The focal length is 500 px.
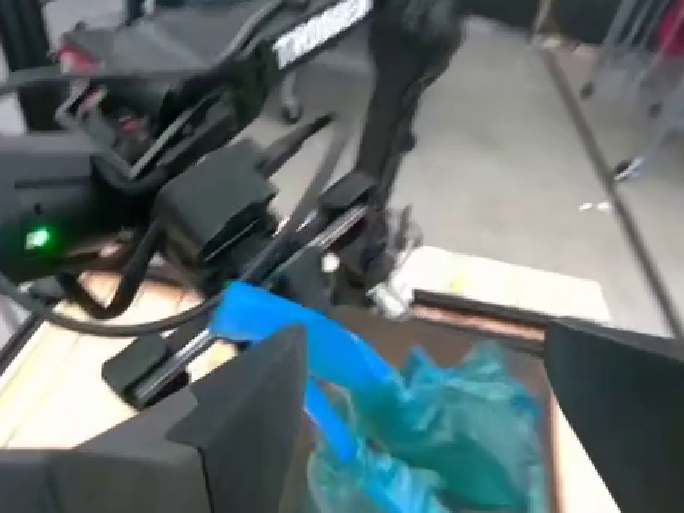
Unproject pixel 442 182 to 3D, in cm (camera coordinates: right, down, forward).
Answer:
(50.0, -36.7, 242.3)

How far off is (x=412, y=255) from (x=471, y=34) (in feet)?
13.114

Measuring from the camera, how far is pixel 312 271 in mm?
282

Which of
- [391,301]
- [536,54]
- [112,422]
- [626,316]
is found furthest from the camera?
[536,54]

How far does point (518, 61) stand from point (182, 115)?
4.154 metres

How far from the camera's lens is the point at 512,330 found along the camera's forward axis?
70.6 centimetres

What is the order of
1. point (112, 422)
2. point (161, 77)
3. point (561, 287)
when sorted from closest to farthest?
point (161, 77)
point (112, 422)
point (561, 287)

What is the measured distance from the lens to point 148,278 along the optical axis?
2.279ft

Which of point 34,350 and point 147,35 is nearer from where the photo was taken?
point 147,35

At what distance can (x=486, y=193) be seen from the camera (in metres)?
2.413

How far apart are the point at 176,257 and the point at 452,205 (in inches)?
83.63

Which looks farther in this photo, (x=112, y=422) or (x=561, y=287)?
(x=561, y=287)

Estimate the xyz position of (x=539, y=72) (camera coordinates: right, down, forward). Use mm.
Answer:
(1558, -1448, 3761)

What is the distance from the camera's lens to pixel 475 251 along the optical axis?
2.071 m

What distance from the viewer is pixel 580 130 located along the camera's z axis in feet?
10.246

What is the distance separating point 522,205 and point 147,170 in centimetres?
234.4

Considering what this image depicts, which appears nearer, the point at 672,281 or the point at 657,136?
the point at 672,281

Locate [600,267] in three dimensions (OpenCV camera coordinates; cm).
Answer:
(115.0, 5.1, 210.6)

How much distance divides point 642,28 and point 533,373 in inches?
162.81

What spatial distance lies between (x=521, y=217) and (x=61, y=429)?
214.4 cm

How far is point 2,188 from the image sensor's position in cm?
24.0

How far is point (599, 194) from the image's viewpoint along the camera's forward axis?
8.408ft

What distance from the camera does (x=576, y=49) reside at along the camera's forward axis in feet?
13.966
